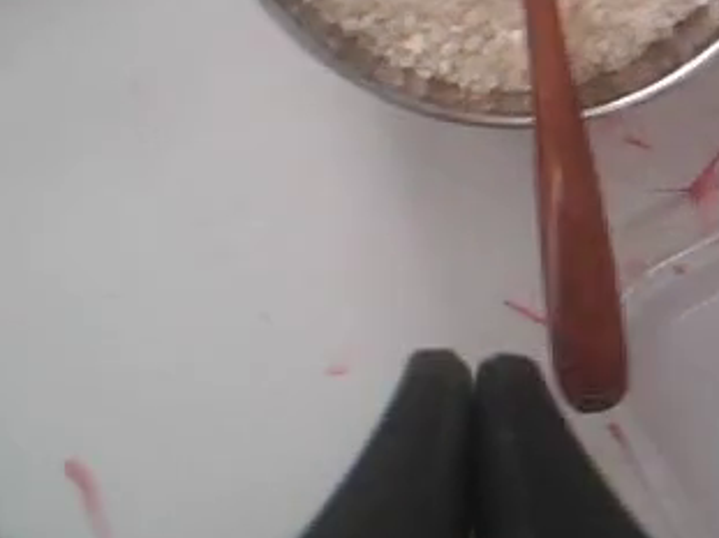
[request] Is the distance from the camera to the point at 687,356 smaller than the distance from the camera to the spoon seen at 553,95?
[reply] nope
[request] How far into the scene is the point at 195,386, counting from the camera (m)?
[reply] approximately 0.328 metres
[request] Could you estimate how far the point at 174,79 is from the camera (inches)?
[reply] approximately 12.7 inches
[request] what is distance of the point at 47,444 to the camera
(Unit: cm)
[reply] approximately 33.4 centimetres
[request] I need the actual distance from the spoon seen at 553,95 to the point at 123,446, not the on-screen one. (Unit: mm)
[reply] approximately 171 millimetres
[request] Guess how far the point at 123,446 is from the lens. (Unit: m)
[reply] approximately 0.332 metres
